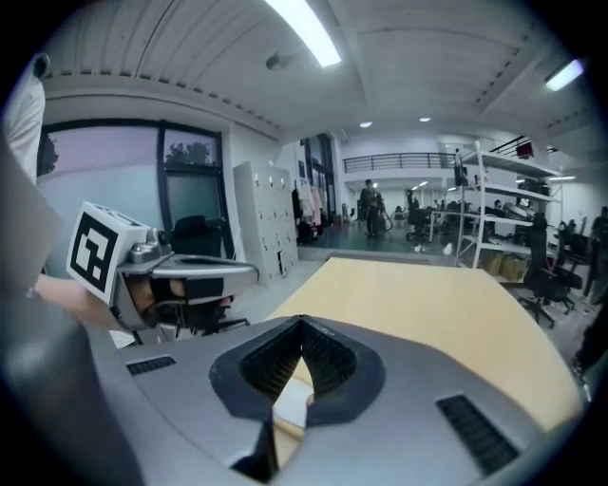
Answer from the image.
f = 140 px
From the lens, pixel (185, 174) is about 4.9 ft away.
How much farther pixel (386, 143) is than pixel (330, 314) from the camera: 11.7 ft.
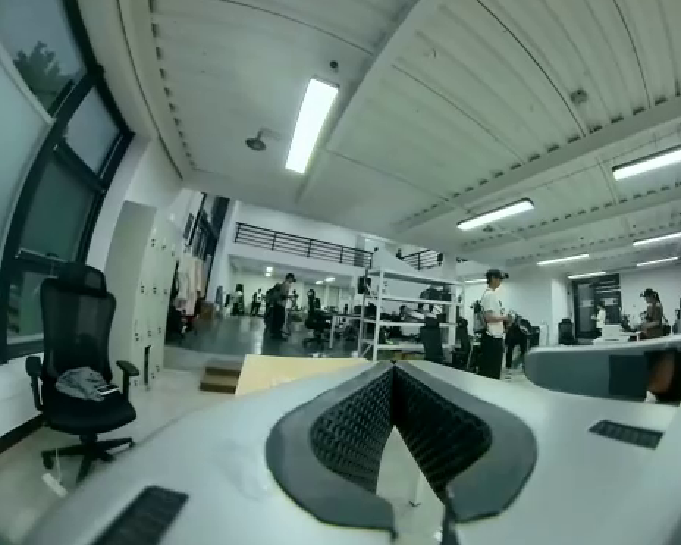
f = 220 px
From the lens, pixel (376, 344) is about 10.3 ft away.
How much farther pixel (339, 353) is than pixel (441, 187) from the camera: 5.2 ft.
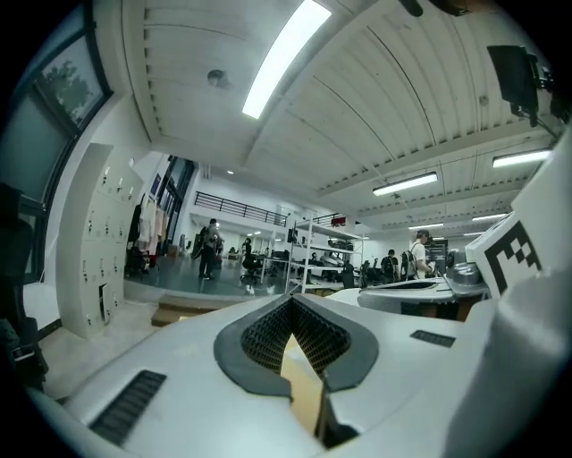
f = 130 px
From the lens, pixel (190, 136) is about 5.7 ft away.
